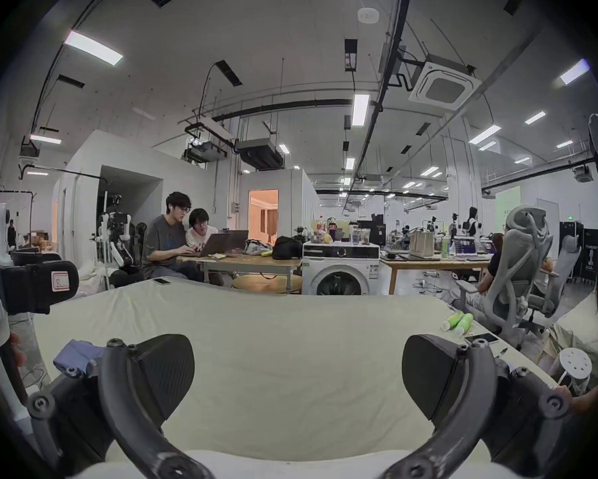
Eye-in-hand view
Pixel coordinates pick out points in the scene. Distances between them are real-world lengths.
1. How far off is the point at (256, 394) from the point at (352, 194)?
about 324.3 inches
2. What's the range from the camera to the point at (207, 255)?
about 52.8 inches
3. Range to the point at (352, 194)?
about 310.1 inches
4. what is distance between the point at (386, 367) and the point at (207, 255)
about 52.8 inches
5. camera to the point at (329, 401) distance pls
about 12.5 inches
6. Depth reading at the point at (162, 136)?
about 205.5 inches
